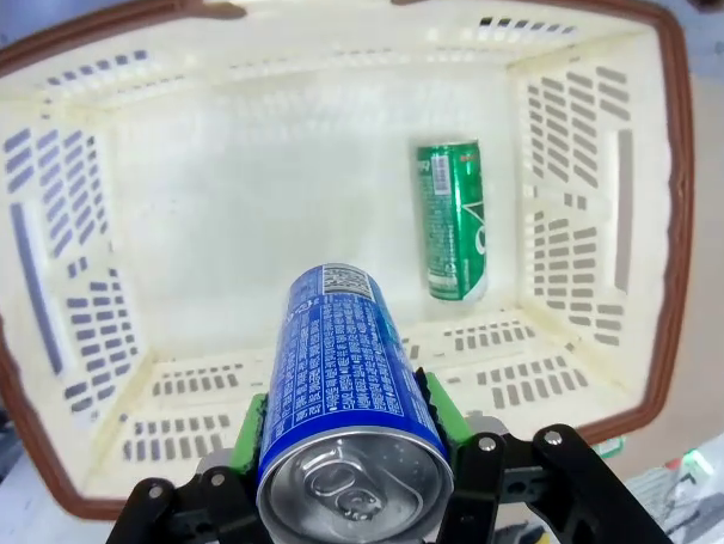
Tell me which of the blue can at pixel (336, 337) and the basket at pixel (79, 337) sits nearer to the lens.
blue can
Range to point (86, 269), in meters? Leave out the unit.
0.269
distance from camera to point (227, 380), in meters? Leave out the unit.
0.330
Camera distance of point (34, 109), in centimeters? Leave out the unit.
19.8
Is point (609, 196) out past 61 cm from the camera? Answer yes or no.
No.
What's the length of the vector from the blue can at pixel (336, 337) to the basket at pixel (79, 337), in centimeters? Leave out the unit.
21.3
